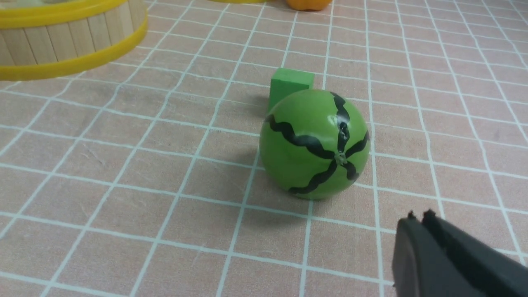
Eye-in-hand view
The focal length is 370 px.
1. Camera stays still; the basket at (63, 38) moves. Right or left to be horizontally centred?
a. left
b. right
b
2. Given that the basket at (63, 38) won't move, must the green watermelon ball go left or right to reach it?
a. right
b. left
b
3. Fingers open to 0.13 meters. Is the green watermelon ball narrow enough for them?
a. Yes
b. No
a
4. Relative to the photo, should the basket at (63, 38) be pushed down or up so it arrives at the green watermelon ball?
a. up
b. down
b
